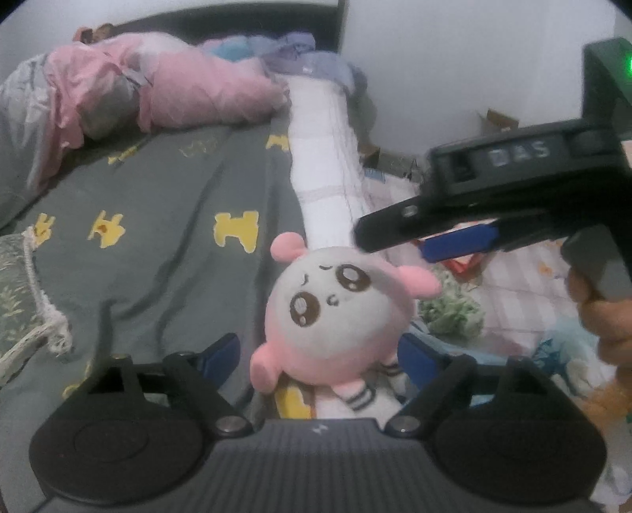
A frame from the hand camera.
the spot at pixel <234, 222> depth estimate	33.0 cm
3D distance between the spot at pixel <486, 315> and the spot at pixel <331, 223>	22.9 cm
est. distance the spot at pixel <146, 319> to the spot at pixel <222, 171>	27.5 cm
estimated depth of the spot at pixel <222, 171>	42.0 cm
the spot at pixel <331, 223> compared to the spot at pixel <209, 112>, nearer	The spot at pixel <331, 223>
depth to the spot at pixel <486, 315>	32.9 cm
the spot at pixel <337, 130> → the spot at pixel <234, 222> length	34.9 cm
